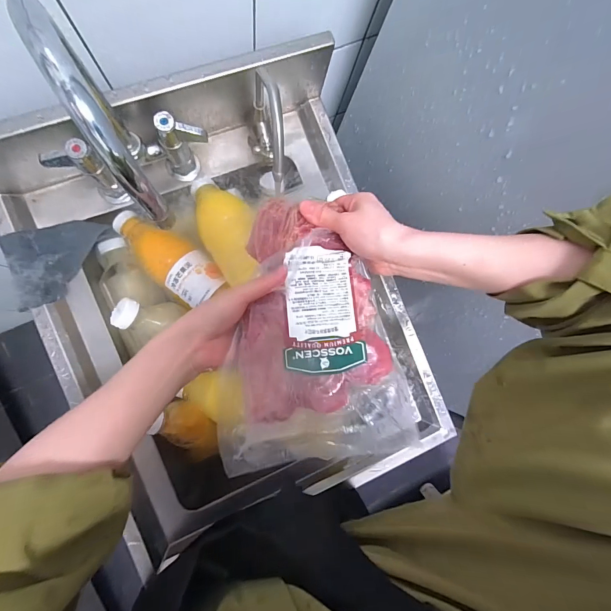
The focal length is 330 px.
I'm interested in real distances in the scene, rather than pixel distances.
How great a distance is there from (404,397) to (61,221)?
0.577m

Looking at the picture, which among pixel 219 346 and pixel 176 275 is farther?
pixel 176 275

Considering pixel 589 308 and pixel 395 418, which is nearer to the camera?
pixel 589 308

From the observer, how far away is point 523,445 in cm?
22.3

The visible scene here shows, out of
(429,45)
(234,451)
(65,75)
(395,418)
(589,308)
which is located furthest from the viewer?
(395,418)

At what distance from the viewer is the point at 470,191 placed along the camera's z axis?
440 millimetres

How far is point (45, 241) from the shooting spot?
459 millimetres

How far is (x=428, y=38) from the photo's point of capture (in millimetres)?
393

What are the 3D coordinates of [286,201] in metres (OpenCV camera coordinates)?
(-0.020, -0.106, 0.337)

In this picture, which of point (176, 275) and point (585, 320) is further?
point (176, 275)

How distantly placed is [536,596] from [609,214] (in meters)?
0.241

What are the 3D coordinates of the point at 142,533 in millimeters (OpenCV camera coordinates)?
(-224, 314, 453)

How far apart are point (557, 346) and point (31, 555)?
14.82 inches

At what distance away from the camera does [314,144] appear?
524mm

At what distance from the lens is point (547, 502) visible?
0.196 m

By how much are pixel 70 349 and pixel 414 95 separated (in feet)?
1.936

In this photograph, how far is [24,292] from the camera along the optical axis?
1.429 feet

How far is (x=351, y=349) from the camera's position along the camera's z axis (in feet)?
1.036

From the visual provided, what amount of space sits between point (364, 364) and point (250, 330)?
0.115m

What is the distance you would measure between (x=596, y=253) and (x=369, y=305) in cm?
17.2

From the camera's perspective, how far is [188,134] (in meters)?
0.407

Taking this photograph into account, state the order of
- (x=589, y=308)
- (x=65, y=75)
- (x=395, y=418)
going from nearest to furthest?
(x=65, y=75) → (x=589, y=308) → (x=395, y=418)

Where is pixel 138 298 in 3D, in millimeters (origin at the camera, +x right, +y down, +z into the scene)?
(-254, -10, 501)
